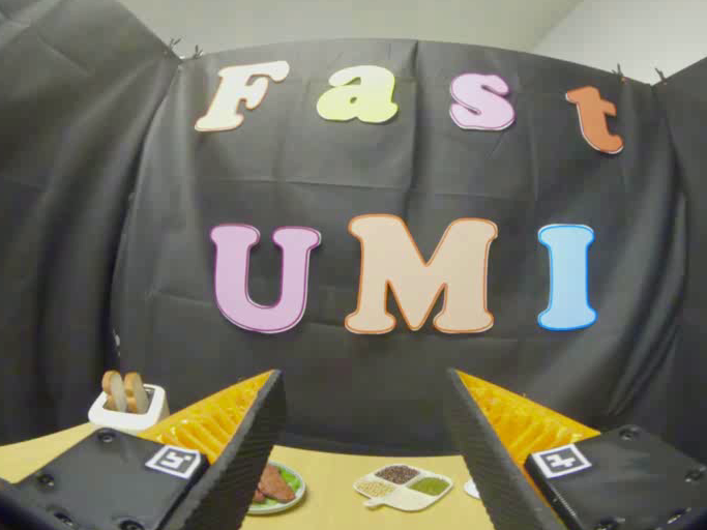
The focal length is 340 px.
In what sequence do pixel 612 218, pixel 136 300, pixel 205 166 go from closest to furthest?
pixel 612 218
pixel 136 300
pixel 205 166

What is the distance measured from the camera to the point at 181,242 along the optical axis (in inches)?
35.19

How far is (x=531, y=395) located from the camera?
729 mm

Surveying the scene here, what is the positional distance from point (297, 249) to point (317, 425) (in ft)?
1.770

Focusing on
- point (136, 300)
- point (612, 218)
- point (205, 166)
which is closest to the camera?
point (612, 218)

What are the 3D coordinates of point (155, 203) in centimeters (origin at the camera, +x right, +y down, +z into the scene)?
(-61.8, -20.8, 91.3)

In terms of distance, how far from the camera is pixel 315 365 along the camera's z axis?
2.704ft

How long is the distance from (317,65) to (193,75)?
53.7 centimetres

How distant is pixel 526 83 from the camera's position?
0.882 m

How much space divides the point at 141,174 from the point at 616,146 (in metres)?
1.577

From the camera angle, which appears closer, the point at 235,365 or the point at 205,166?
the point at 235,365

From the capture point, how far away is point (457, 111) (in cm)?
89.5

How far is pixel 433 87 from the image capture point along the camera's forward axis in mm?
920

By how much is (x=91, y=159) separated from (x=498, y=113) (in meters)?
1.304

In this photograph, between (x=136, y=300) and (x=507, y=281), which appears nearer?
(x=507, y=281)

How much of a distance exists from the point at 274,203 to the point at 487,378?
0.768m

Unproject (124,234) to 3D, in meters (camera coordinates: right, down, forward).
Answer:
(-0.738, -0.099, 0.909)

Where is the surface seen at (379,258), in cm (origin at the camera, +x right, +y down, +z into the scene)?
(6.4, -1.9, 84.3)

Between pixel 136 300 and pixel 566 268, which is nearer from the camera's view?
pixel 566 268

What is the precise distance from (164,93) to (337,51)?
0.714m

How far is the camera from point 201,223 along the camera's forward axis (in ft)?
2.986

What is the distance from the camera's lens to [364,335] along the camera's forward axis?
0.821 metres

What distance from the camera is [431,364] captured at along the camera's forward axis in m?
0.790
